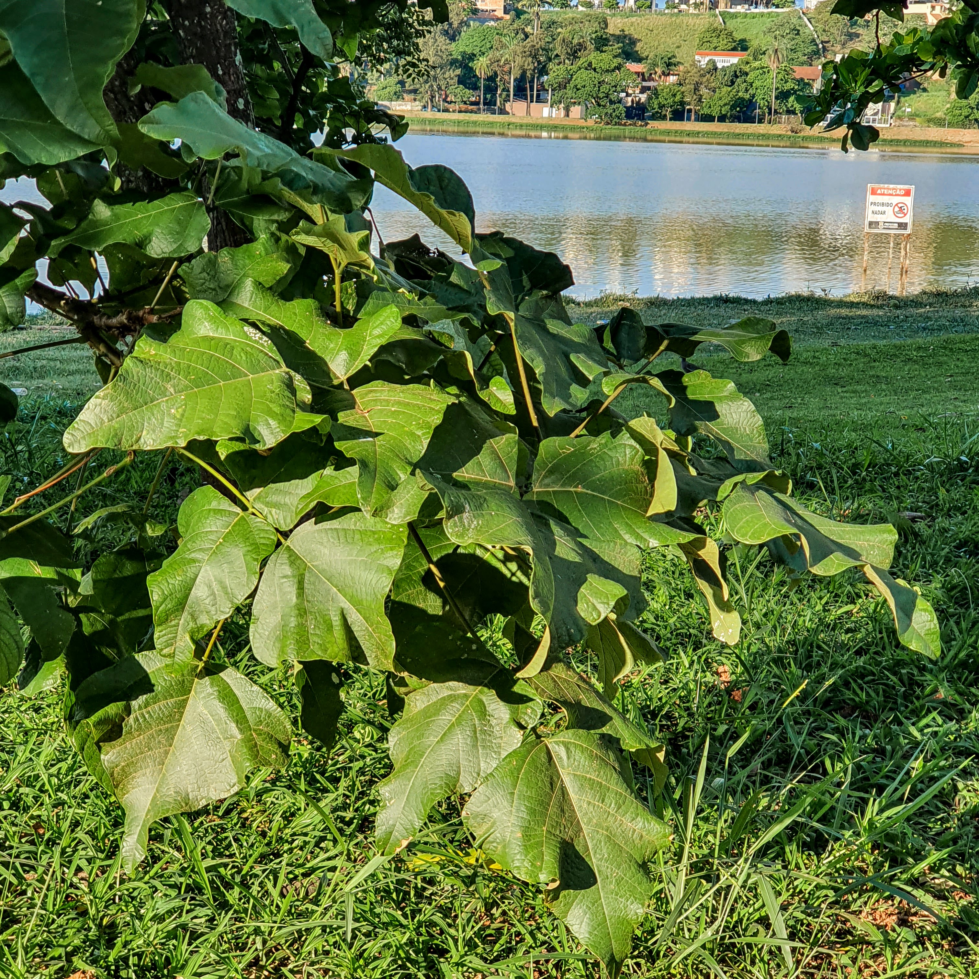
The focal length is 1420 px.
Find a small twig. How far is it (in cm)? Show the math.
Location: (524, 378)
Opposite edges: (509, 316), (541, 441)
Size in the image = sqrt((541 - 509)**2 + (441 - 316)**2) = 129 px
Real size ~ 10.6 cm
Distance from the camera = focal length * real size / size in the image = 1420 * 10.6 / 129 = 116.7 cm
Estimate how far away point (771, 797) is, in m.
1.23
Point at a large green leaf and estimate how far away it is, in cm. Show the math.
Location: (192, 390)
Opposite edges: (65, 433), (284, 368)
Size in the image = sqrt((284 - 65)**2 + (433 - 368)**2) = 228 px
Real size ~ 18.7 cm
Distance from the camera = focal length * real size / size in the image = 1420 * 18.7 / 228 = 116.5 cm
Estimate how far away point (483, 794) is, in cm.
116.5
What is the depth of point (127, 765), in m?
1.17
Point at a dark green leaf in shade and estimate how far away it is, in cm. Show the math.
Location: (253, 151)
Opposite edges: (155, 108), (366, 200)
Size in the image = sqrt((366 - 155)**2 + (200 - 108)**2) = 230 px
Real size ~ 19.0 cm
Distance from the camera = focal length * real size / size in the image = 1420 * 19.0 / 230 = 117.3 cm
